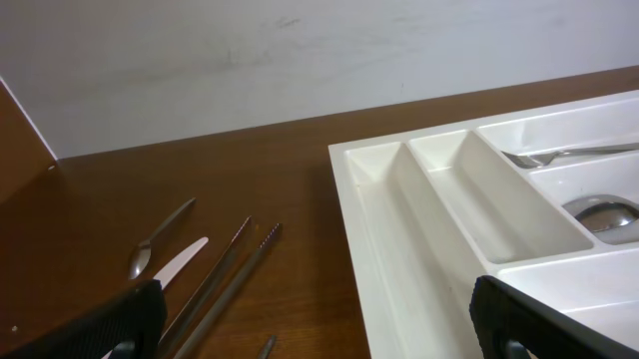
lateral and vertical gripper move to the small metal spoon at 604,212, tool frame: Right by 27 cm; down by 9 cm.
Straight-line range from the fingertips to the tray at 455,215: 21 cm.
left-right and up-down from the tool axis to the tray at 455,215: Right by 12 cm; down by 8 cm.
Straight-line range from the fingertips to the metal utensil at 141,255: 33 cm.
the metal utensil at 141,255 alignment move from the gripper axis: Left by 20 cm; down by 16 cm.
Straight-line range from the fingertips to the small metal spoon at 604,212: 34 cm.
